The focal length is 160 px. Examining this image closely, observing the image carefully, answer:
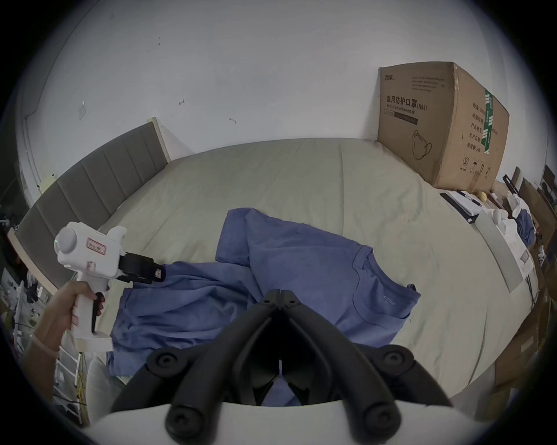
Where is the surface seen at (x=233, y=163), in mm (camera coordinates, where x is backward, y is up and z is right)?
(-691, 264, -202)

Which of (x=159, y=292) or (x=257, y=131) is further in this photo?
(x=257, y=131)

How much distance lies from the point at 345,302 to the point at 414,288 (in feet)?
0.42

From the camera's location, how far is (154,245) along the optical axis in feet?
1.17

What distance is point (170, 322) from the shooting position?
20.3 centimetres

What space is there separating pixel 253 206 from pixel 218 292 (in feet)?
0.80

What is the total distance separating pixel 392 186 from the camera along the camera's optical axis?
0.44 meters

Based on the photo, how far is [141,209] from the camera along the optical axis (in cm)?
52.5

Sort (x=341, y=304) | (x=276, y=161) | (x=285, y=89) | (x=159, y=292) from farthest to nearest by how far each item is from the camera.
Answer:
(x=285, y=89) → (x=276, y=161) → (x=159, y=292) → (x=341, y=304)

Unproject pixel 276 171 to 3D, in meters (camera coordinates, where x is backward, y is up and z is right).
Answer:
(-0.571, 0.184, -0.008)

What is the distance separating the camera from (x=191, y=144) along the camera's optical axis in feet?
3.22

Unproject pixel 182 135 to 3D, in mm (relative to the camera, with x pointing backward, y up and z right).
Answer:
(-932, 615, -679)

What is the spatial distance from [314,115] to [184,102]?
84.0 centimetres

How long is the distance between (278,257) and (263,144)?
80.9 cm

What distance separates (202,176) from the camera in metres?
0.64

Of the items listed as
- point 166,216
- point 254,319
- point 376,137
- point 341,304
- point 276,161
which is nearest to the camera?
point 254,319

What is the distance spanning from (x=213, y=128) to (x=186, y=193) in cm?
63.3

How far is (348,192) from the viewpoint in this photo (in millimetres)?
429

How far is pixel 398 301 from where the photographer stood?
188 millimetres

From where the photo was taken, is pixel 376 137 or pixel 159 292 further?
pixel 376 137

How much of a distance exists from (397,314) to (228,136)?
115.2 cm

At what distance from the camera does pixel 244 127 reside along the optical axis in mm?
908

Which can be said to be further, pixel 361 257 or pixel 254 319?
pixel 361 257
